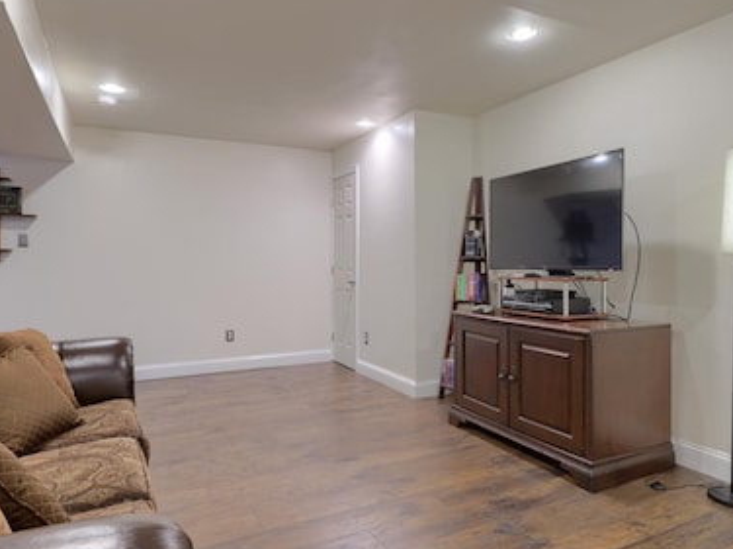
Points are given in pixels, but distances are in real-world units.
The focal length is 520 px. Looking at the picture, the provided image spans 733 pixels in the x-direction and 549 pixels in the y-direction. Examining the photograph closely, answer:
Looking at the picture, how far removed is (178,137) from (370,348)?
8.89ft

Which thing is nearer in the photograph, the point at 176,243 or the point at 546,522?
the point at 546,522

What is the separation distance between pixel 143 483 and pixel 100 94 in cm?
316

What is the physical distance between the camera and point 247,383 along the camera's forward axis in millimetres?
4675

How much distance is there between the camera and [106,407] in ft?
7.54

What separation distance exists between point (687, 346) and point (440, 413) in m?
1.68

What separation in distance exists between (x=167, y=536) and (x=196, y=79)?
3197mm

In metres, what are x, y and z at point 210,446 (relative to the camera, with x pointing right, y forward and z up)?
(-0.91, 3.11, -1.01)

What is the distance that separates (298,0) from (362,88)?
1.23 meters

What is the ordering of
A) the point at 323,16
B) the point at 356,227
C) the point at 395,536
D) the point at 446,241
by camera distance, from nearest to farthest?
the point at 395,536
the point at 323,16
the point at 446,241
the point at 356,227

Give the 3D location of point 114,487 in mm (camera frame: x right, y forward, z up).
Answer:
(-712, 1516, -604)

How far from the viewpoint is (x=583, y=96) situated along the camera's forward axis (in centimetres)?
323

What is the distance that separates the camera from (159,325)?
4971 millimetres

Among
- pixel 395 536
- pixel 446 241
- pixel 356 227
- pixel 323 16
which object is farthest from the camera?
pixel 356 227

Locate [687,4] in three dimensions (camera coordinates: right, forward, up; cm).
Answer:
(152, 236, 128)

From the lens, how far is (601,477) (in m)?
2.43

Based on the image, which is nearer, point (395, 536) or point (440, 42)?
point (395, 536)

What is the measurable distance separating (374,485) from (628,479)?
1.25 meters

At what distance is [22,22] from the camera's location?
2.20m

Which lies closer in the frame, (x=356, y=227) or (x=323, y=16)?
(x=323, y=16)

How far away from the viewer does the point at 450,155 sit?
166 inches

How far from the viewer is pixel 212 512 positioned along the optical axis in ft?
7.57

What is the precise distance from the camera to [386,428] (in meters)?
3.38
